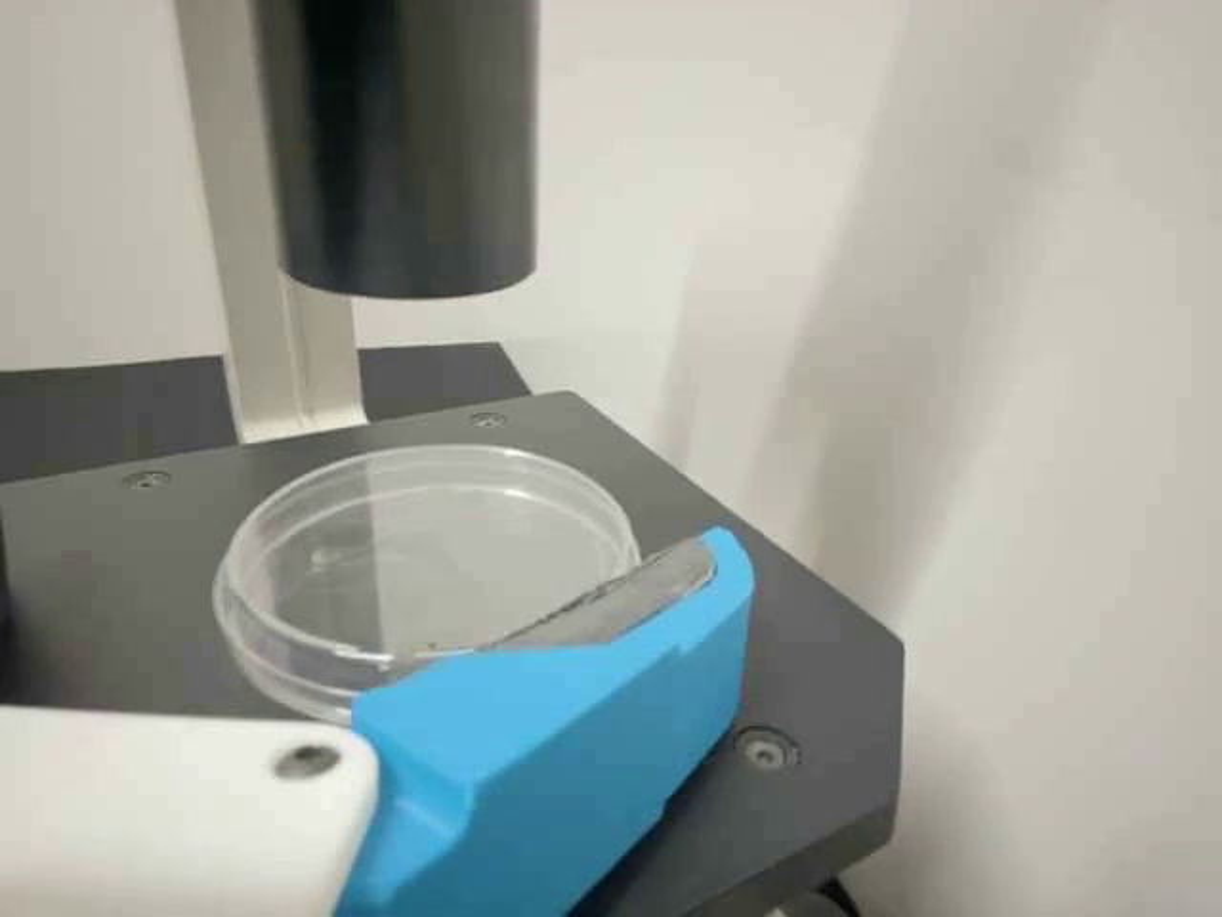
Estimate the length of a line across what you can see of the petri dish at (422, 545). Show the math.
True size ≈ 8.4 cm
Edge pixels: (229, 648), (573, 469)
Apparent size = sqrt((573 - 229)^2 + (648 - 469)^2) = 388 px
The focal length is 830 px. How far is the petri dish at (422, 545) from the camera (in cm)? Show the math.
Distance from the camera = focal length * true size / apparent size = 830 * 8.4 / 388 = 18.0 cm
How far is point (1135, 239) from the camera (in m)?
0.26
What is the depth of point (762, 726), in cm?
15.5
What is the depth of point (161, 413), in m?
0.68
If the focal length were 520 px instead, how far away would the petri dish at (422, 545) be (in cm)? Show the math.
Distance from the camera = focal length * true size / apparent size = 520 * 8.4 / 388 = 11.3 cm
